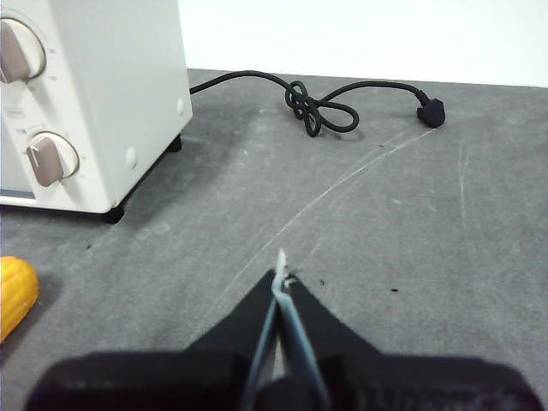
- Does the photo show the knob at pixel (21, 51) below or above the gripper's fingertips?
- Above
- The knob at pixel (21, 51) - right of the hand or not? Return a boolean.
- False
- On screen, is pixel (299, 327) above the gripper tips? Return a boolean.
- False
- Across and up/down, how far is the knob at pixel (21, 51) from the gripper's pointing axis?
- 15.6 centimetres left, 7.4 centimetres up
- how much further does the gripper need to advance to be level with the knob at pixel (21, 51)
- 13.6 centimetres
